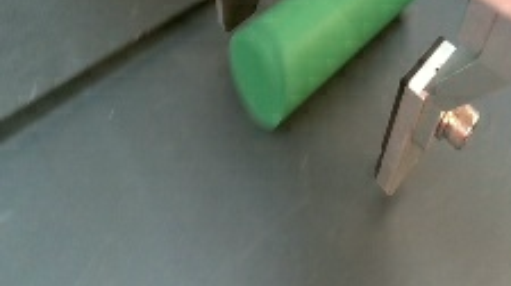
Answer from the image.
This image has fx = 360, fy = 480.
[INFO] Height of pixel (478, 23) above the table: 0.061 m
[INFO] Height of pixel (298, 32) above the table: 0.030 m
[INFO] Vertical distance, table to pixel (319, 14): 0.030 m
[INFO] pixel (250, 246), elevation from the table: 0.000 m
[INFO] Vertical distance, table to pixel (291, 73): 0.024 m
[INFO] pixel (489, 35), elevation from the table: 0.061 m
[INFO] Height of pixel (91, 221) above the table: 0.000 m
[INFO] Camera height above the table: 0.116 m
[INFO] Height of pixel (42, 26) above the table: 0.022 m
